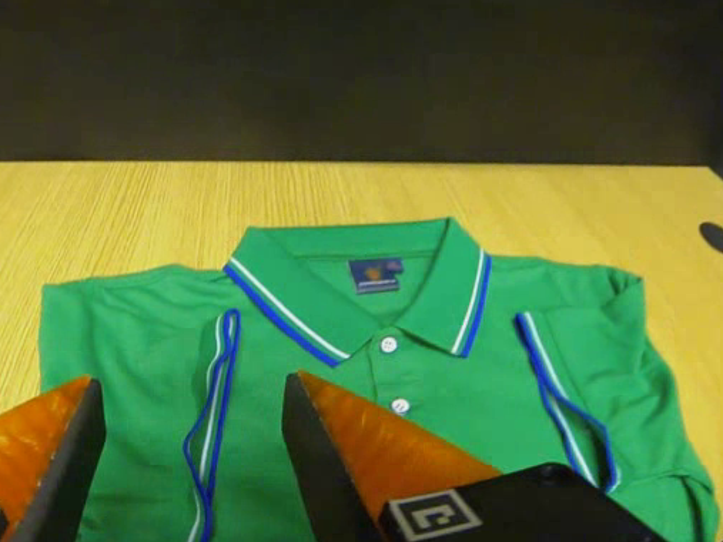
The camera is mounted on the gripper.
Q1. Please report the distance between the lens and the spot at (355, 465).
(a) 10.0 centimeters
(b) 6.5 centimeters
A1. (a)

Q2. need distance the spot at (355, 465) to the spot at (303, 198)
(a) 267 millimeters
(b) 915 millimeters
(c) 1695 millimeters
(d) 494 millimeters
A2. (a)

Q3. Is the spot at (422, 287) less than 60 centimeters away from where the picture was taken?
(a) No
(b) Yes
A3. (b)

